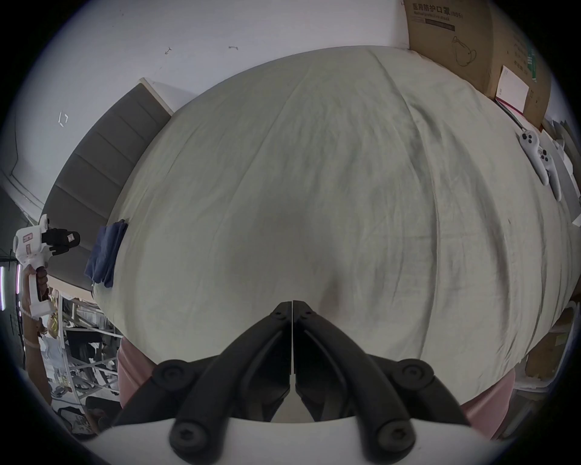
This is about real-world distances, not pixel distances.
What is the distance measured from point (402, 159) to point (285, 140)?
15.8 cm

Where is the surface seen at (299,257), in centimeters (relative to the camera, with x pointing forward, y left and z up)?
(15.3, -0.8, -2.2)

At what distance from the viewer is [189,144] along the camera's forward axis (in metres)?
0.352

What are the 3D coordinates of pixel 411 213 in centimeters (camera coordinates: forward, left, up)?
(13.4, -11.2, 1.8)

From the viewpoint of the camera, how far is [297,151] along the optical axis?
208 mm

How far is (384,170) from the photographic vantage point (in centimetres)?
15.9

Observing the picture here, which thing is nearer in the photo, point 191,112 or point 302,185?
point 302,185

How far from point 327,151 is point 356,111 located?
0.349ft

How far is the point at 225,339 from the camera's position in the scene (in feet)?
0.462

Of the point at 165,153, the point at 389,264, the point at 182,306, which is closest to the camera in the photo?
the point at 389,264

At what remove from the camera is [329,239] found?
0.494 feet

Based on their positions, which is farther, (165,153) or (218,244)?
(165,153)

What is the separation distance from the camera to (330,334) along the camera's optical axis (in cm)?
6.4

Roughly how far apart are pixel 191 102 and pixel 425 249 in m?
1.210

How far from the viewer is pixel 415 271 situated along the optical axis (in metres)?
0.116

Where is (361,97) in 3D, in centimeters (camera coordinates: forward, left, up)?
(22.6, -12.5, 23.9)

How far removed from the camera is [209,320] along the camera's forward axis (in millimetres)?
154

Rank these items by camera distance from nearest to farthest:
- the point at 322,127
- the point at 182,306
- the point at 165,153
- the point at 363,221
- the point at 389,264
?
the point at 389,264
the point at 363,221
the point at 182,306
the point at 322,127
the point at 165,153

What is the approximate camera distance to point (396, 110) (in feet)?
0.627

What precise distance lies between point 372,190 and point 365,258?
0.227 ft

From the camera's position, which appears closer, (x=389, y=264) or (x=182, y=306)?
(x=389, y=264)

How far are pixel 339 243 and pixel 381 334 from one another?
85mm

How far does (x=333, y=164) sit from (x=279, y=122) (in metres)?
0.147
